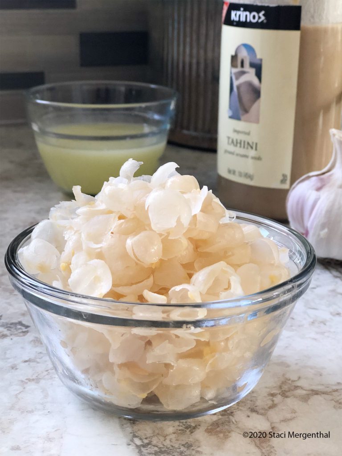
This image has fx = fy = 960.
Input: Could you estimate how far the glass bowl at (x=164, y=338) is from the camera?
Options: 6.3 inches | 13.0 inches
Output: 13.0 inches
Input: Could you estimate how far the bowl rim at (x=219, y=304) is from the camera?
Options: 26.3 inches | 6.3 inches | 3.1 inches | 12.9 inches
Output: 12.9 inches
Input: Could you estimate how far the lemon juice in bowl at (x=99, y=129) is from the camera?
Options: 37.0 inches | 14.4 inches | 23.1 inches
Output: 23.1 inches
